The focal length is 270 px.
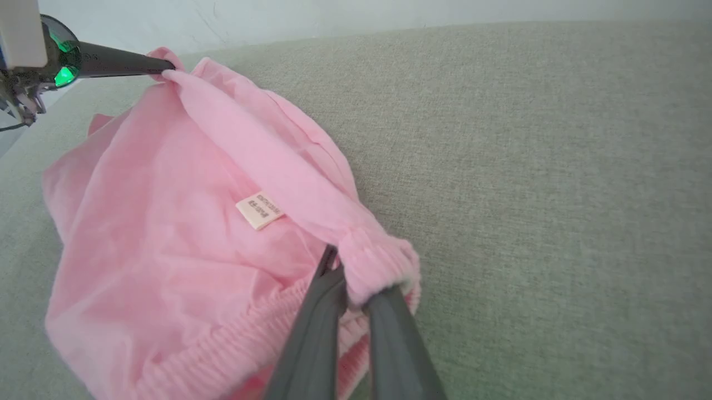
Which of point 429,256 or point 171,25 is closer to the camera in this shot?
point 429,256

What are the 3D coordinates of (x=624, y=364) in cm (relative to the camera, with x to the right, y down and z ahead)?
(9.1, 4.9, 8.8)

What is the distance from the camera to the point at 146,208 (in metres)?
0.171

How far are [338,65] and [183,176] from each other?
0.494 ft

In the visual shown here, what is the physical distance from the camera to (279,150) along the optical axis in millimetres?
156

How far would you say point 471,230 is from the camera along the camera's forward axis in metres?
0.122

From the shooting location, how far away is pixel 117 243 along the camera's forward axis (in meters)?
0.155

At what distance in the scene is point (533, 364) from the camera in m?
0.096

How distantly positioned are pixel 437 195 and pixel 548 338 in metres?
0.073

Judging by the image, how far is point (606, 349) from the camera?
9.1cm

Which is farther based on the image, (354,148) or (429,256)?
(354,148)

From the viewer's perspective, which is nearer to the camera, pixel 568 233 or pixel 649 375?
pixel 649 375

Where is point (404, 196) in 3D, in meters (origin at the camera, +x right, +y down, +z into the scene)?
(0.024, -0.012, 0.139)

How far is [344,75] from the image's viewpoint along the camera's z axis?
8.61 inches

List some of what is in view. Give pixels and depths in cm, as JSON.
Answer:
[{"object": "garment", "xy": [166, 233], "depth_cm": 15.6}]

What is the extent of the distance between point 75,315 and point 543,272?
0.214 metres

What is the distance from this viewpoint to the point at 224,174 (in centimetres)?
17.7

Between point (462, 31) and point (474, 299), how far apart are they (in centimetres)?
20.5
